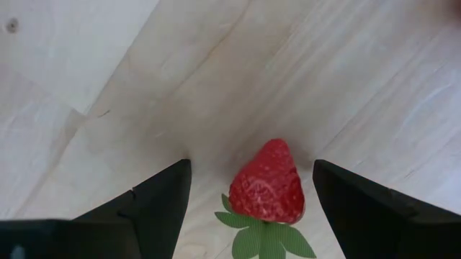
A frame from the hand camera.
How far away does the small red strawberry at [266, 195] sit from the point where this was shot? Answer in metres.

From where the picture was taken, the small red strawberry at [266, 195] is about 0.092 metres away.

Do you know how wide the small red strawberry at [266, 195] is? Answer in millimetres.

The small red strawberry at [266, 195] measures 27 millimetres across.

